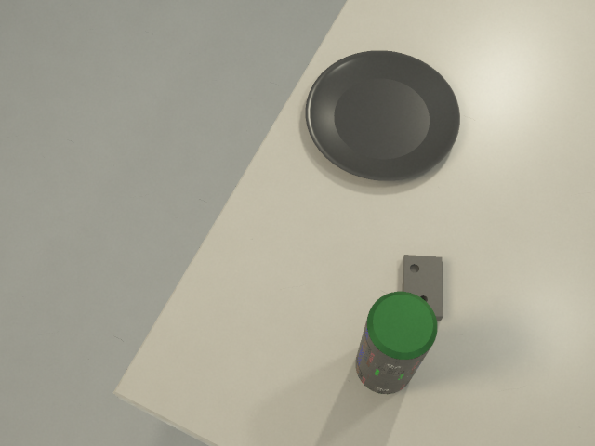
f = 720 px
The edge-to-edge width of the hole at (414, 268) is 0.9 centimetres.
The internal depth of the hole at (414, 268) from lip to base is 0.4 centimetres.
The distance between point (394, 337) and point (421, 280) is 15.9 centimetres.
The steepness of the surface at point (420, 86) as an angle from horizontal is 17°.
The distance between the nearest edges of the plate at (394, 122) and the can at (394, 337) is 15.9 centimetres.
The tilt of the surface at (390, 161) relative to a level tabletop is 14°.
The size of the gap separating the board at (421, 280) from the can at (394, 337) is 2.3 centimetres.
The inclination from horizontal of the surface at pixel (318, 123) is 20°.
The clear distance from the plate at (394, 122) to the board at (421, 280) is 8.0 centimetres.
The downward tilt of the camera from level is 65°.
